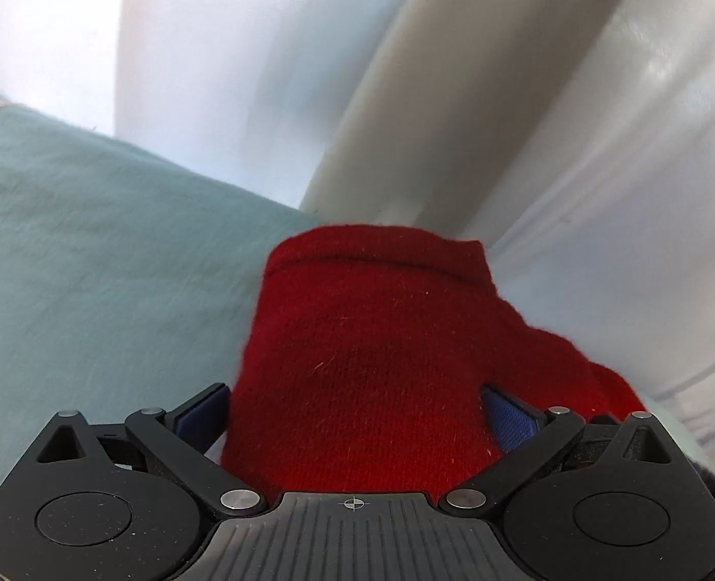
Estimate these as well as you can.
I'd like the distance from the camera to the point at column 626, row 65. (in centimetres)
18.0 cm, roughly.
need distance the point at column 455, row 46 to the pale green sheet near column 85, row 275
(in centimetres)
roughly 27.6 cm
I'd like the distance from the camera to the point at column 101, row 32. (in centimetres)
23.1 cm, roughly.
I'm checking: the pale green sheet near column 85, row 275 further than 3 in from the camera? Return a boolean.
true
